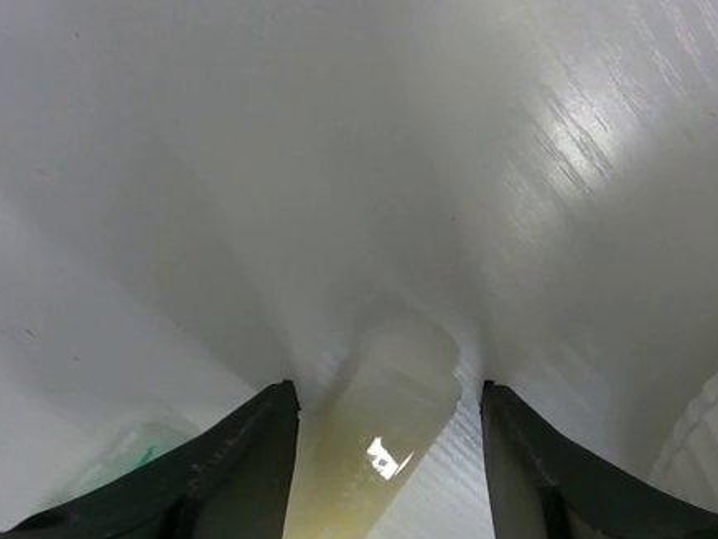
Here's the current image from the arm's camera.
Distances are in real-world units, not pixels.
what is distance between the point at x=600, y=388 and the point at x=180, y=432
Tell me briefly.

roughly 9.8cm

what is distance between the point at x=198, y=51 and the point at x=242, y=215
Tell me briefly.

roughly 3.1cm

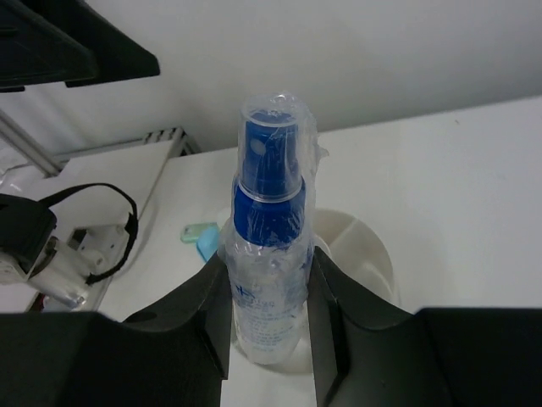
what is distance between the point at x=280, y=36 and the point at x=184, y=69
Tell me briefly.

roughly 18.2cm

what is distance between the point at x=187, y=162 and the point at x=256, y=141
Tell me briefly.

roughly 53.0cm

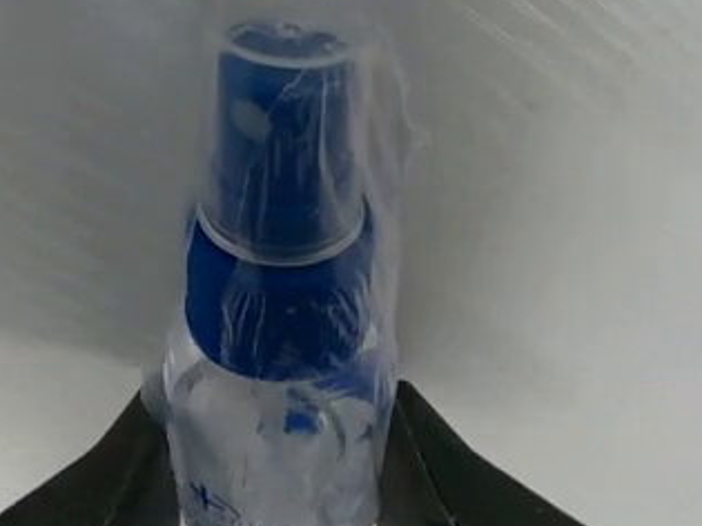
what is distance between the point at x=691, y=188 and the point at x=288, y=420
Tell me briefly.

roughly 6.3cm

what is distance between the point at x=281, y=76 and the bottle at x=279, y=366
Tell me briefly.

roughly 3.6cm

